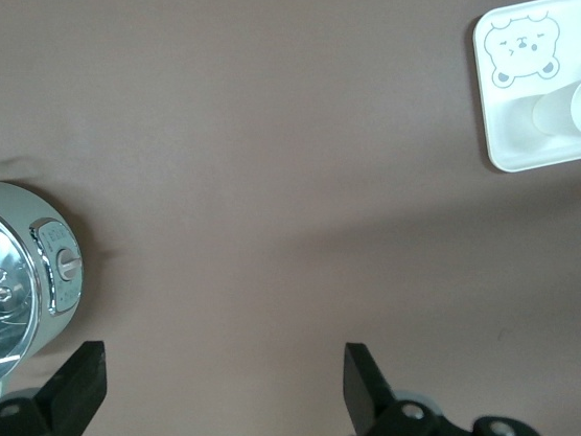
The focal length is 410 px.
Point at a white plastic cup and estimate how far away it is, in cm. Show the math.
Position in the image: (556, 112)
Edges: (556, 90), (556, 135)
Size in the image = 135 − 90 = 45 px
Real size ≈ 5.8 cm
Distance = focal length × real size ÷ size in the image = 410 × 5.8 ÷ 45 = 52.8 cm
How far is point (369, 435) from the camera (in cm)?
9.4
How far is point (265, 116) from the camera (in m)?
0.566
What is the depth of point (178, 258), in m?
0.588
